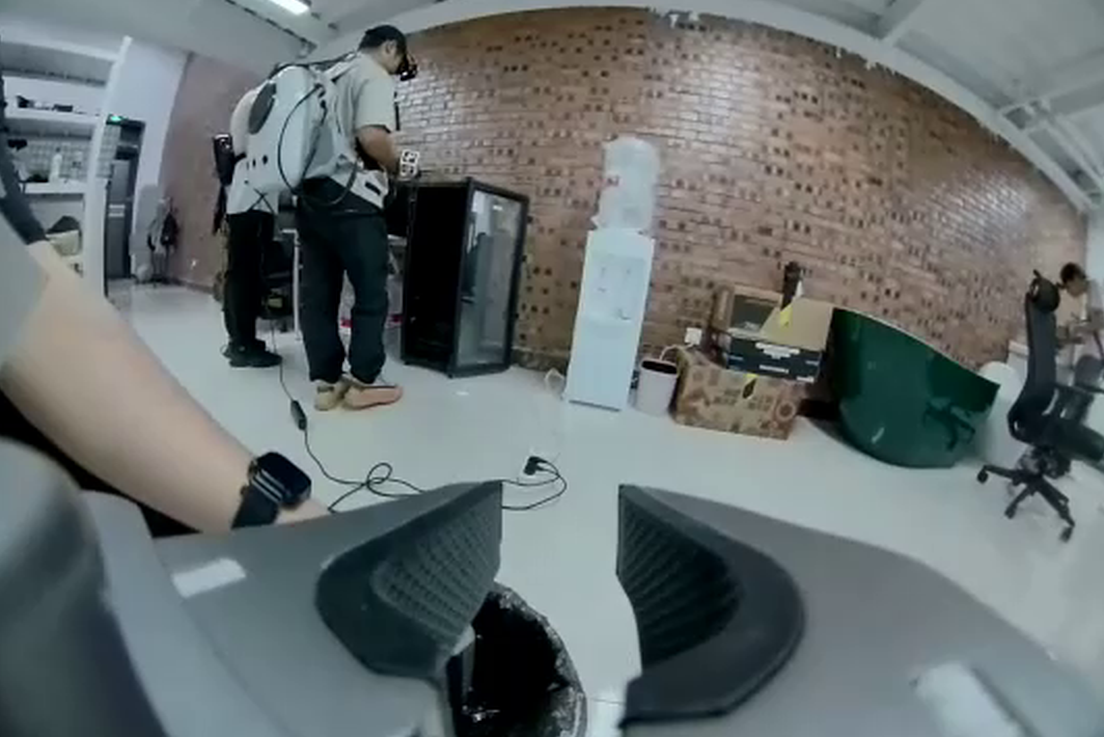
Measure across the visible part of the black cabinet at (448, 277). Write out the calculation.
Physical span ≈ 66.9 cm
Edge pixels: (406, 275), (518, 281)
Span in the image = √((518 − 406)² + (281 − 275)²) = 112 px
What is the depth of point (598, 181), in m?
1.766
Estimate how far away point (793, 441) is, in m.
1.350
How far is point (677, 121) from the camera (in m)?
1.592
